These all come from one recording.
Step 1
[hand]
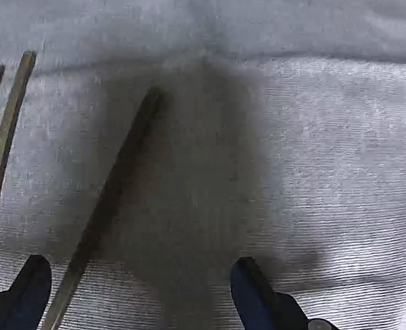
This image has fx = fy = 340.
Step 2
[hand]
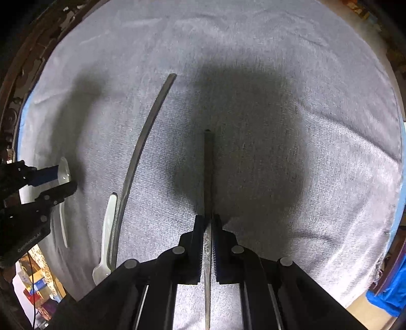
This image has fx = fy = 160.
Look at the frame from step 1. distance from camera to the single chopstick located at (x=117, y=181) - 14.3 centimeters
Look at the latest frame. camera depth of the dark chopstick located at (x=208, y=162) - 10.9 centimeters
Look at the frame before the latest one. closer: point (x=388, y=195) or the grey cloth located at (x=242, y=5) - point (x=388, y=195)
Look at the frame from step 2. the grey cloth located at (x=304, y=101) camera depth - 9.7 centimeters
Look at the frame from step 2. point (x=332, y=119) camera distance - 9.5 centimeters
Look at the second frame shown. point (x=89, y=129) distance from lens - 11.9 centimeters
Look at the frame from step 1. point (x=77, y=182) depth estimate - 14.1 centimeters
